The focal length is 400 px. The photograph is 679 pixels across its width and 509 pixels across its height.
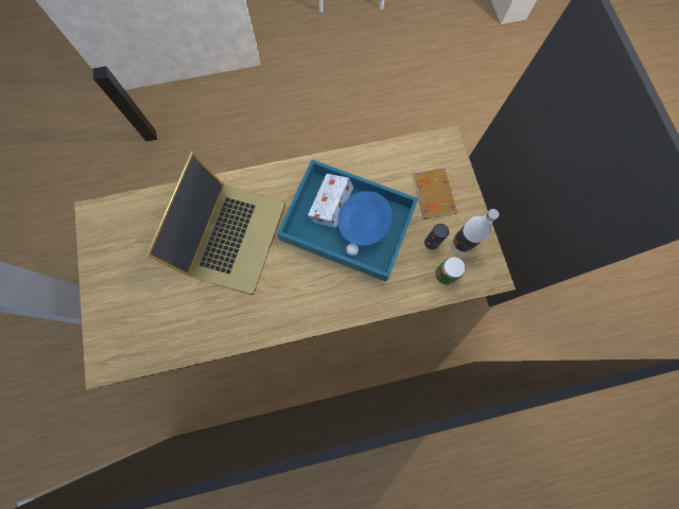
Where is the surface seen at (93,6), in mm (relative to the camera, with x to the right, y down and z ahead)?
(-1118, -1128, 1804)

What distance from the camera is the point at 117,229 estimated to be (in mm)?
1401

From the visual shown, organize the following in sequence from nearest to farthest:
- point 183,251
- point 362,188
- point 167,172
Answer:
point 183,251, point 362,188, point 167,172

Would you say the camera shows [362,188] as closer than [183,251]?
No

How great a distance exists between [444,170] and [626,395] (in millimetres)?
1466

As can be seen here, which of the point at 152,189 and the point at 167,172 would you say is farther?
the point at 167,172

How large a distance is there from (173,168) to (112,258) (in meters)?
0.957

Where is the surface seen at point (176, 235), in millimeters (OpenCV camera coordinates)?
(-514, -59, 1250)

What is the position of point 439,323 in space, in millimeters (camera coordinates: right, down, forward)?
(500, 347, 1979)

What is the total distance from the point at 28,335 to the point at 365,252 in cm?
175.1

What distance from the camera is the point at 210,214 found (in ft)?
4.579

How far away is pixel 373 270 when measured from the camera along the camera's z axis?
1296 mm

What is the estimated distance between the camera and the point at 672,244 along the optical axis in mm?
2106

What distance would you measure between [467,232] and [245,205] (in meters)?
0.764

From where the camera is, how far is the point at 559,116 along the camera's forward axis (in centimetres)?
119.7

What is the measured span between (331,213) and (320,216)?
38 millimetres

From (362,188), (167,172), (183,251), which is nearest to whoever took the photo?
(183,251)

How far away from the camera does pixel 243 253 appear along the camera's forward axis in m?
1.371

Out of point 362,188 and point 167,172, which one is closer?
point 362,188

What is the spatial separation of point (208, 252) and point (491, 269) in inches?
38.76

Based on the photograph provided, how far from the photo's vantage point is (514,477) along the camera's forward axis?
179.9 centimetres

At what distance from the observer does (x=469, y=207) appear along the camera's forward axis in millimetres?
1441

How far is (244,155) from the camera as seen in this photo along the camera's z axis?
7.257ft
